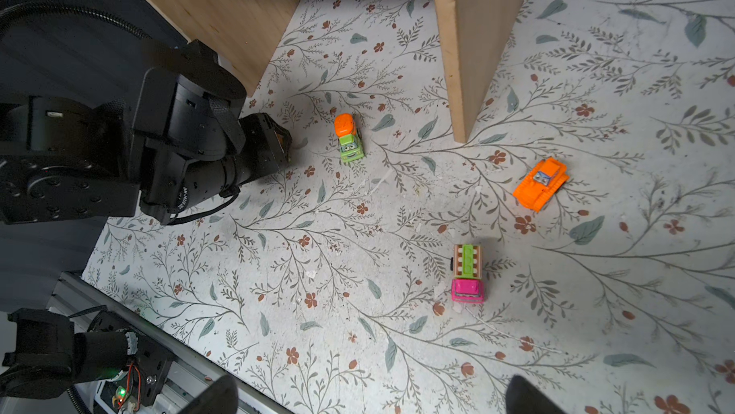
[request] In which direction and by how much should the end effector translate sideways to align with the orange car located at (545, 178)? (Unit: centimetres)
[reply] 15.9 centimetres right
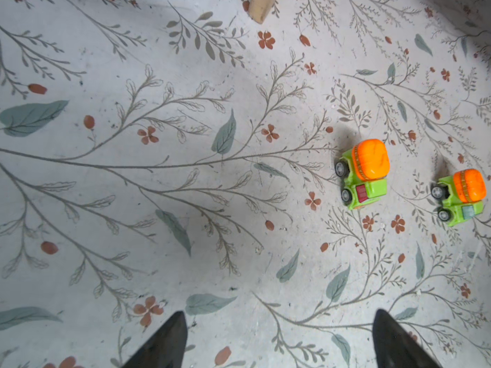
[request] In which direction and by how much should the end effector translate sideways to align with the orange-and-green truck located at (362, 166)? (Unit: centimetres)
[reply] 6.6 centimetres right
